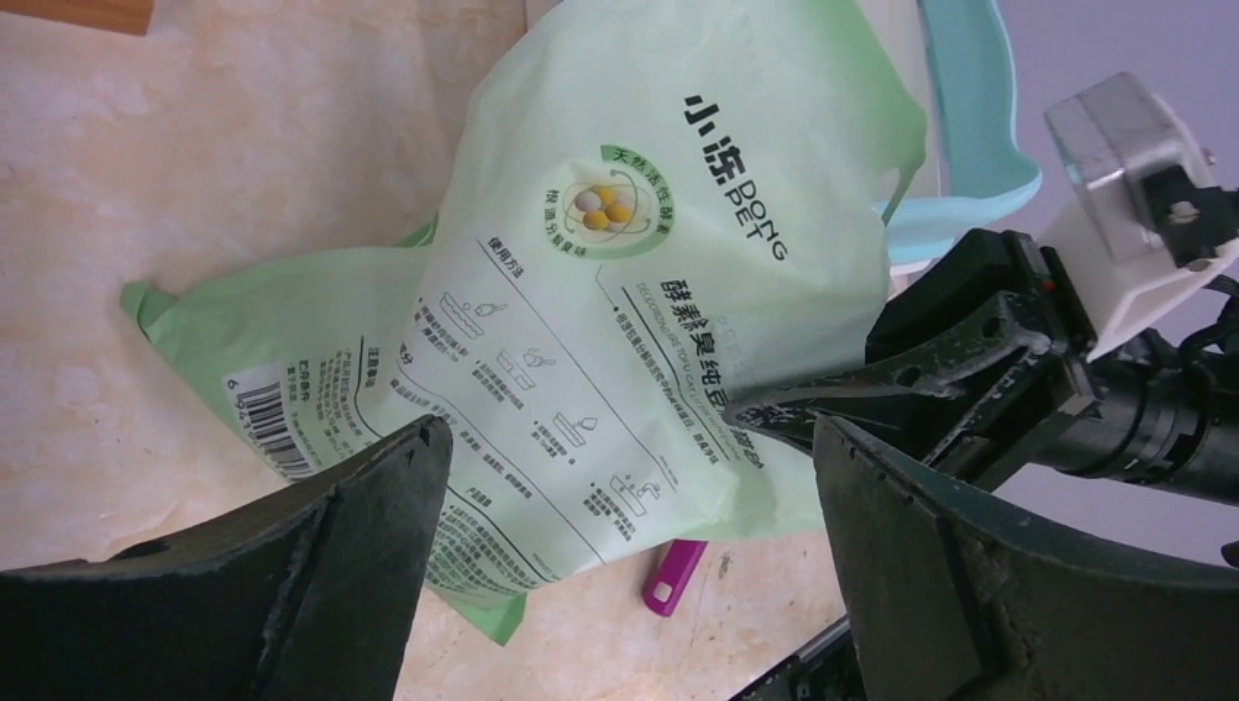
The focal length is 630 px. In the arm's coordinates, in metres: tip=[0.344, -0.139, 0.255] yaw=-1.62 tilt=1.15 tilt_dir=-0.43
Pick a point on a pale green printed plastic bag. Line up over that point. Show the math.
Pale green printed plastic bag: at (643, 276)
Going straight down, the gripper lands at: (337, 437)
Gap right in the picture ≈ 0.060 m
Gap up in the picture ≈ 0.061 m
Picture right, in the arm's axes = (cos(yaw), sin(yaw)) = (cos(-1.62), sin(-1.62)) = (-0.049, -0.999)
Picture up, in the arm's axes = (-sin(yaw), cos(yaw)) = (0.999, -0.049)
Move = gap right × picture right + gap up × picture up = 0.060 × (-0.049, -0.999) + 0.061 × (0.999, -0.049) = (0.058, -0.063) m
Target = tip + move = (0.344, -0.139) + (0.058, -0.063) = (0.402, -0.202) m
Length of the move = √(0.058² + (-0.063)²) = 0.086 m
Lined up before moving (within 0.02 m)? 0.086 ≥ 0.02, so no
